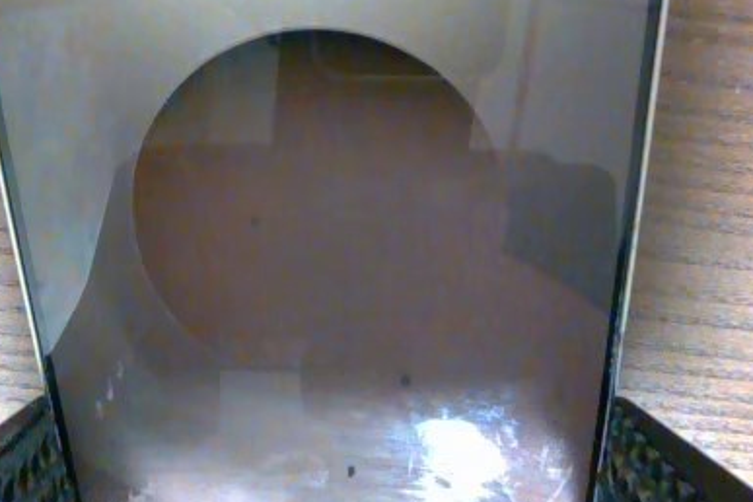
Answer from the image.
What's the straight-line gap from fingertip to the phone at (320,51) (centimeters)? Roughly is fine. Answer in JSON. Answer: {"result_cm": 6}
